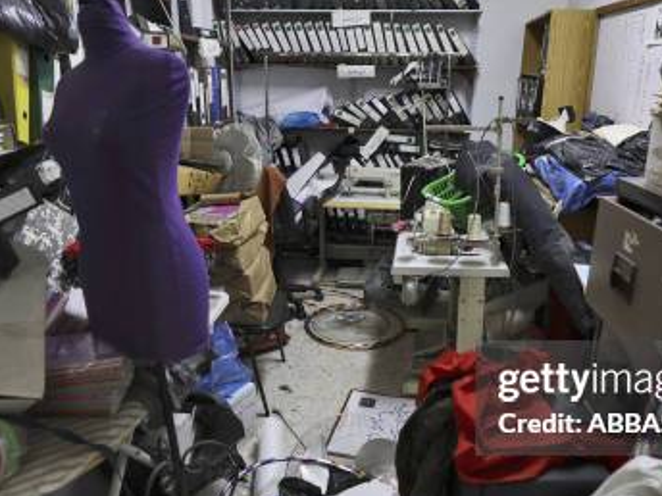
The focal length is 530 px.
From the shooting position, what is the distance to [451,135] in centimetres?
439

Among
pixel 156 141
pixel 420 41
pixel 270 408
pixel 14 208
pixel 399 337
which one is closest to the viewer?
pixel 156 141

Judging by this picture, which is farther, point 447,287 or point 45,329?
point 447,287

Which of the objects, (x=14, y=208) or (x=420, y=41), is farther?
(x=420, y=41)

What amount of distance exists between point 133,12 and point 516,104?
3.01m

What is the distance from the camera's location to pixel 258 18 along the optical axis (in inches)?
174

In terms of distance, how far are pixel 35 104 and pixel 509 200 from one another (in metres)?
1.84

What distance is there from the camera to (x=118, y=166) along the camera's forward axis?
116cm

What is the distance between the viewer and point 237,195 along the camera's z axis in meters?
2.76

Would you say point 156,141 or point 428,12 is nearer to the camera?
point 156,141

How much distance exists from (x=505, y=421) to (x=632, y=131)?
2.14 m

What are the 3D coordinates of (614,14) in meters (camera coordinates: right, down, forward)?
(1.69, -1.38, 3.09)

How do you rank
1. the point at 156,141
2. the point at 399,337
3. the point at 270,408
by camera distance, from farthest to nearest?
the point at 399,337, the point at 270,408, the point at 156,141

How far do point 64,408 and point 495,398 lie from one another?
0.96 m

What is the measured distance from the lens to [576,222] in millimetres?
2550

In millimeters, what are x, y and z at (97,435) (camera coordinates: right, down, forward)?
(-509, 414, 1206)

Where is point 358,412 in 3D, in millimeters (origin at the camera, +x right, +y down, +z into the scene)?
(127, 713, 2285)

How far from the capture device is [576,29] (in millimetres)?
3400

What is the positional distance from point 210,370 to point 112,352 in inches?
33.1

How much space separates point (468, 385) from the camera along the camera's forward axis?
1.16 m

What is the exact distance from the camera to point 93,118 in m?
1.17

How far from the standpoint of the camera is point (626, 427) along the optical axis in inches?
40.2

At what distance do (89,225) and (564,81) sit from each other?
329 cm
